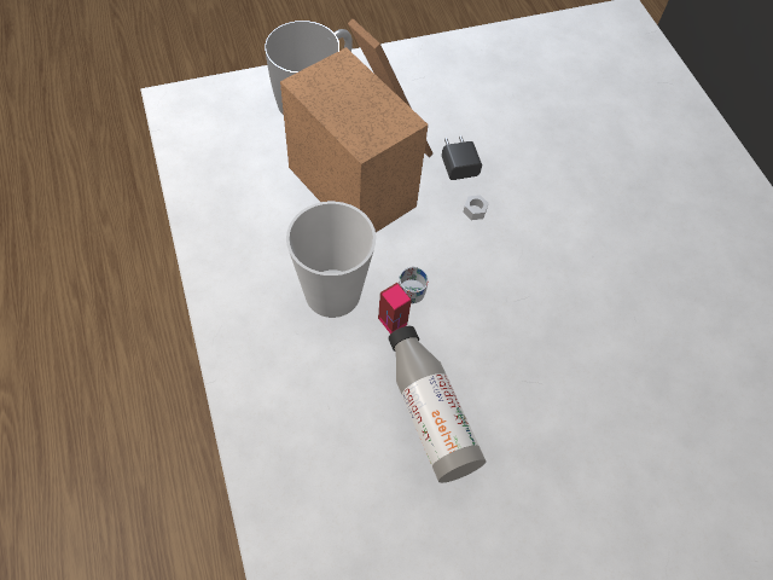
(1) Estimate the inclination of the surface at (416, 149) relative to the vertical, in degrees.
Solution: 0°.
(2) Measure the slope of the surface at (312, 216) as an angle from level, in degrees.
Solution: 83°.
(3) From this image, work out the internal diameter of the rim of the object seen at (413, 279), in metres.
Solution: 0.030 meters.
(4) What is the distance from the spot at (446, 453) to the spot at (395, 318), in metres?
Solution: 0.153 meters.
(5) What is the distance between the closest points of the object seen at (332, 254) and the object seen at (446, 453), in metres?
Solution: 0.055 meters.
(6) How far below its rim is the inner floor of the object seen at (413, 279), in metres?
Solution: 0.024 meters.
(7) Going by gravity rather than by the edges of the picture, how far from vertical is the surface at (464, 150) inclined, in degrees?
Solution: 90°.
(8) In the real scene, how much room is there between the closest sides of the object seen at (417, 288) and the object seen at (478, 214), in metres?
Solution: 0.108 meters.
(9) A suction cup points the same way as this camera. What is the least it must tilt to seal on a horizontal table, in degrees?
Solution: 30°.
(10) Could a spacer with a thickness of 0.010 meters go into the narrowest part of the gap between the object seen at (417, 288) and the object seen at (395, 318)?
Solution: Yes.
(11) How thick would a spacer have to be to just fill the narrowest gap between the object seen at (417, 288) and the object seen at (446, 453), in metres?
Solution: 0.043 meters.
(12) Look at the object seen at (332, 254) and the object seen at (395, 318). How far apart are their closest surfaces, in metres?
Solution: 0.021 meters.
